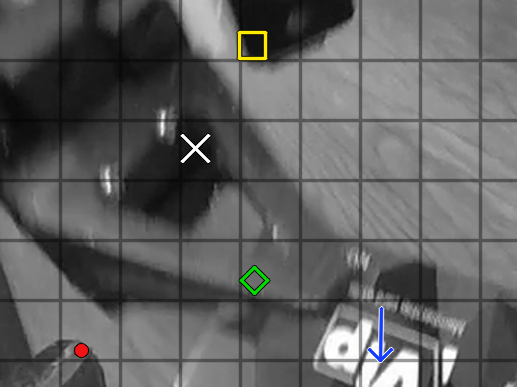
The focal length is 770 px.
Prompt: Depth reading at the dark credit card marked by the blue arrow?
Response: Approximately 7.0 inches.

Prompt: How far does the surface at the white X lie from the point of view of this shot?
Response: Approximately 8.5 inches.

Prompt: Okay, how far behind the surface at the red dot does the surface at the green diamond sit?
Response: Approximately 3.8 inches.

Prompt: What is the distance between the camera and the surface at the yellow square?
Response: Approximately 9.7 inches.

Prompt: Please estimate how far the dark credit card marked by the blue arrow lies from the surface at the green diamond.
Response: Approximately 1.4 inches.

